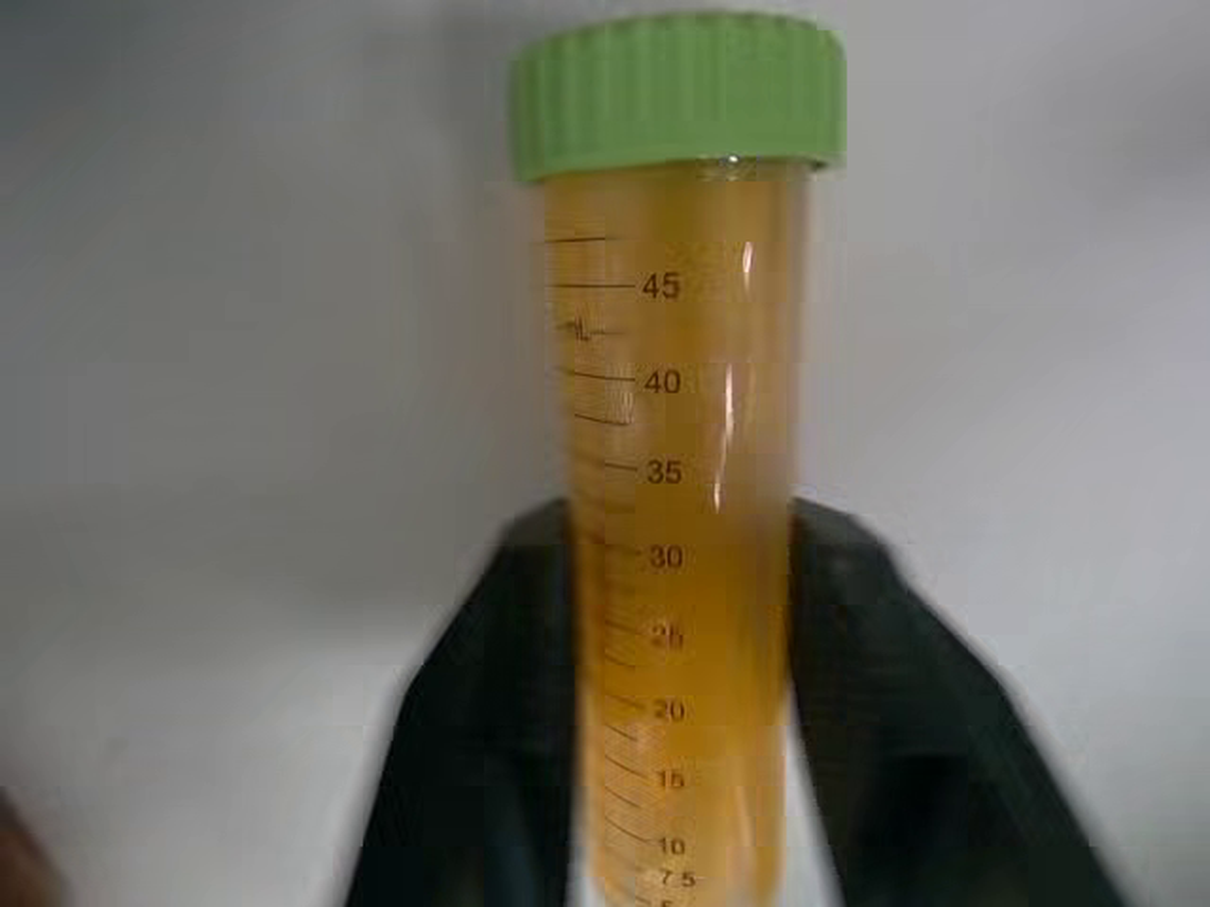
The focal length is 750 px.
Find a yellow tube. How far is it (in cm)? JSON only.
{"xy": [674, 265], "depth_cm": 7.2}
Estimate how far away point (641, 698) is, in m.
0.088
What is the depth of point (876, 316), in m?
0.095
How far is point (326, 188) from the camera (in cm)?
9.0
